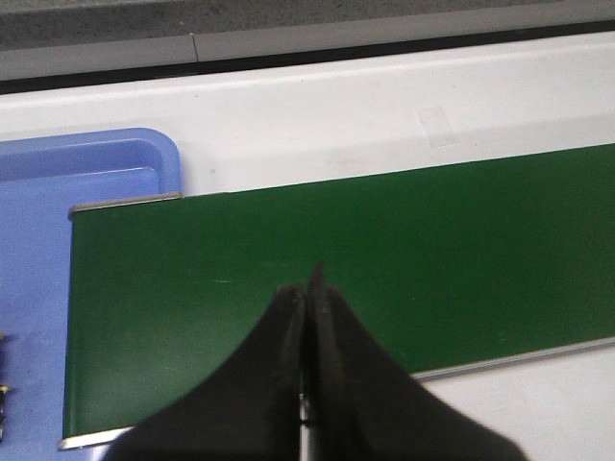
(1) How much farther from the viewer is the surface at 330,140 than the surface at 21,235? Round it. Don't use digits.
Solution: Six centimetres
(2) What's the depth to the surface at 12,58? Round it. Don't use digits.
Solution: Forty-three centimetres
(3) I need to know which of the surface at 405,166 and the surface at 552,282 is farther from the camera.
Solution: The surface at 405,166
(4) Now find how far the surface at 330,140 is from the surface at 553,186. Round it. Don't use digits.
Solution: Twenty centimetres
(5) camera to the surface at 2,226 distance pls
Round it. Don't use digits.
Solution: Forty centimetres
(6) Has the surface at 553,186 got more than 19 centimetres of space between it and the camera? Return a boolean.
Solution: True
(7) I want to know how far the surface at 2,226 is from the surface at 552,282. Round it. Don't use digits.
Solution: Forty-three centimetres
